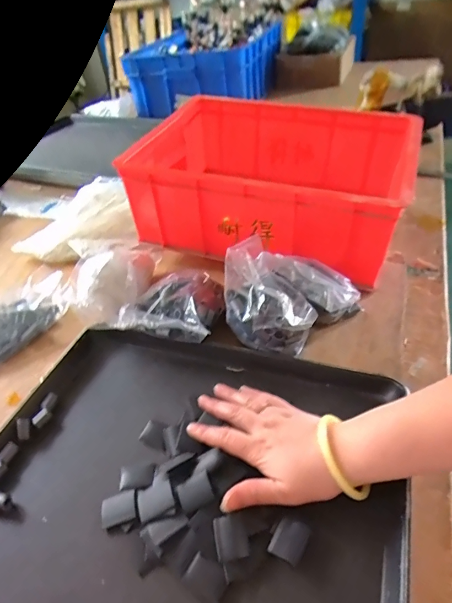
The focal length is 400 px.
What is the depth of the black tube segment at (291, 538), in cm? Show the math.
Edge pixels: (298, 520), (281, 559)
Real size: about 3.5 cm
Apparent size = sqrt((298 - 281)^2 + (559 - 520)^2) = 43 px
Distance from the camera = focal length * real size / apparent size = 400 * 3.5 / 43 = 32.6 cm
